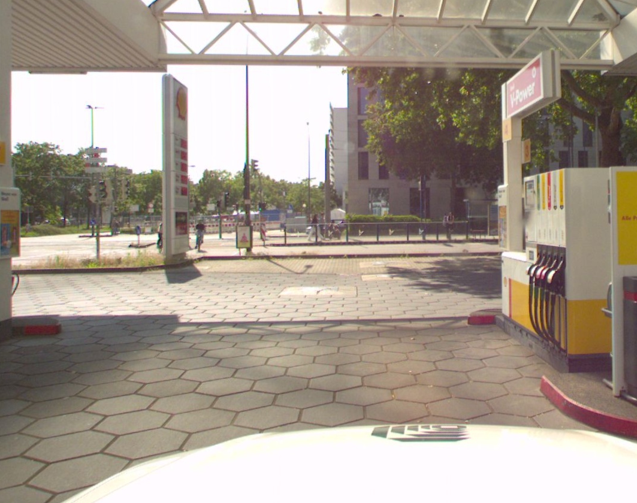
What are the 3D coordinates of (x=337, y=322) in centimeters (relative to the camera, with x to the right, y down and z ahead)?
(35, 99, 848)

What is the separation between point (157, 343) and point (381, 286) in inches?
250

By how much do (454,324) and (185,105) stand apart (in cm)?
1541

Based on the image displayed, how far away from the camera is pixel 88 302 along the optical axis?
11389mm

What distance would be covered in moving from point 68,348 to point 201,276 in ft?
26.5

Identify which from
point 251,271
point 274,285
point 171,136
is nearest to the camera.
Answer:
point 274,285

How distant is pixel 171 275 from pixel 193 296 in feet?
14.5

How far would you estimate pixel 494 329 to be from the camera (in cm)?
747

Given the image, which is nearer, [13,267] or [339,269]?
[13,267]

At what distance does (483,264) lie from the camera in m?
17.4

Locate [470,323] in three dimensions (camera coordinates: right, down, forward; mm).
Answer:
(2162, 984, 7940)

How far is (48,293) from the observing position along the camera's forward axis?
13.4m

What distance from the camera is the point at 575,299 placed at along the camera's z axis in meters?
5.06

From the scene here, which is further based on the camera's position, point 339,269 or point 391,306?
point 339,269

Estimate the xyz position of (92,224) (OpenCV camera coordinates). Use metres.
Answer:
(-20.73, -2.81, 59.45)

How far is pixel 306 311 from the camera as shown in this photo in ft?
31.9

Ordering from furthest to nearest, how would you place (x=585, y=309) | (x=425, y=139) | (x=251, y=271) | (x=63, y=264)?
(x=425, y=139), (x=63, y=264), (x=251, y=271), (x=585, y=309)

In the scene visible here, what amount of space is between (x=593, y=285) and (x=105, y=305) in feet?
27.1

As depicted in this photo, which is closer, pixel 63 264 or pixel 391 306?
pixel 391 306

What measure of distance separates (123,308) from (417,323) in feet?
16.8

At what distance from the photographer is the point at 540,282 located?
5.44 meters

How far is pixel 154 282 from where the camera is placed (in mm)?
14463

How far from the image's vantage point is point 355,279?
14.6 metres
